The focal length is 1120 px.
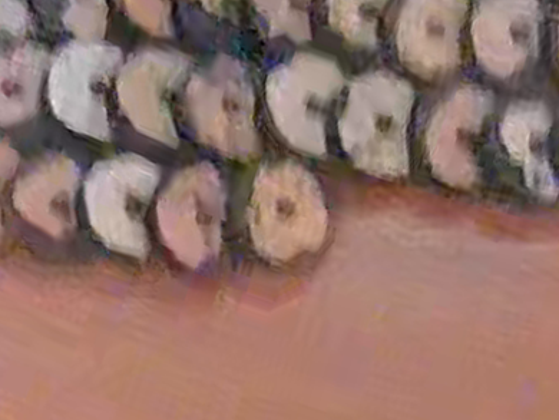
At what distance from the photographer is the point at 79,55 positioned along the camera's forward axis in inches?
20.70

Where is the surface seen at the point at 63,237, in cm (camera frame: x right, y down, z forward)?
(-9.7, 1.2, 50.6)

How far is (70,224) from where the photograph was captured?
50.6cm

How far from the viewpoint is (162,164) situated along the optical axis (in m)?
0.509

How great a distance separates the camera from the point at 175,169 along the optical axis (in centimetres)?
50.9

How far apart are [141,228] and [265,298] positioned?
6.4 centimetres

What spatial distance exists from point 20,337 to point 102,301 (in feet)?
0.134

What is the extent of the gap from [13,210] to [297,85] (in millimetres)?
141

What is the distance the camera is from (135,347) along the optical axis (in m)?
0.498

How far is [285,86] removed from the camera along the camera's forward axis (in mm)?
522

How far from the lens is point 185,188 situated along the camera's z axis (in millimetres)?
507

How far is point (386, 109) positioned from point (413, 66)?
2.4 centimetres

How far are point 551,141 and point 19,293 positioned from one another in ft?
0.825

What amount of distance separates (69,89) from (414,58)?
16.0 centimetres

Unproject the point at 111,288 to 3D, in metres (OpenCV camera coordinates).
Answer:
(-0.076, 0.035, 0.502)

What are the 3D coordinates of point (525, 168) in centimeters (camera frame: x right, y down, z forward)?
(11.2, -1.9, 51.7)

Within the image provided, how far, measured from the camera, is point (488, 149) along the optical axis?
0.520 m

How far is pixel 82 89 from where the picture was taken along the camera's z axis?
1.705ft
